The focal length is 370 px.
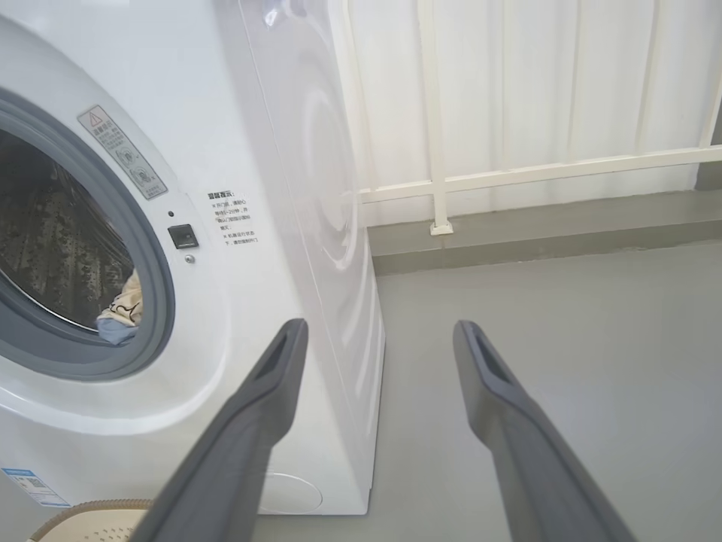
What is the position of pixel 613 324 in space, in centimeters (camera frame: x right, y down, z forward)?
(56.7, 12.0, 80.3)

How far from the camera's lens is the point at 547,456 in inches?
2.50

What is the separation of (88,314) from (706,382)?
1.051m

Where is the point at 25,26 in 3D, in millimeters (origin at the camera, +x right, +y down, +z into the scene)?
(-237, -173, 264)

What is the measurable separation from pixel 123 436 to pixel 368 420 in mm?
342

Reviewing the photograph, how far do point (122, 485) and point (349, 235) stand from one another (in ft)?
1.693

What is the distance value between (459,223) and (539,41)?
0.564 m

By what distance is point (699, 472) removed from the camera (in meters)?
0.484

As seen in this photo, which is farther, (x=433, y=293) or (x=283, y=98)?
(x=433, y=293)

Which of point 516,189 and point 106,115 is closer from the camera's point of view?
point 106,115

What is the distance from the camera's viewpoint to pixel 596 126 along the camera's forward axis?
114.4cm

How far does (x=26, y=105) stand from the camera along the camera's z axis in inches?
12.08

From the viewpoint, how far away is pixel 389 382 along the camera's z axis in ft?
2.536

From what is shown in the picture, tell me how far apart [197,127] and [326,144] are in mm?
250

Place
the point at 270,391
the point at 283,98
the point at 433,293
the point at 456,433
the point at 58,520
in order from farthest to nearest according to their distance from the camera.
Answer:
the point at 433,293, the point at 456,433, the point at 58,520, the point at 283,98, the point at 270,391

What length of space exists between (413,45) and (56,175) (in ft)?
3.130

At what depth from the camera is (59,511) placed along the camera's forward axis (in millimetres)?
618

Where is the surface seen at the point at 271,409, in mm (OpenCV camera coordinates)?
(-20, 30, 79)

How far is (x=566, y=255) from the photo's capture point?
3.637ft

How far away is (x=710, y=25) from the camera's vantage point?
1003 millimetres

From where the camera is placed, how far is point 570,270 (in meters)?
1.038

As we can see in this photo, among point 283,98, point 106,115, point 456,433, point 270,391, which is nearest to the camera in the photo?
point 270,391

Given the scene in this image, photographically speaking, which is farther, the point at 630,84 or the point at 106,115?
the point at 630,84
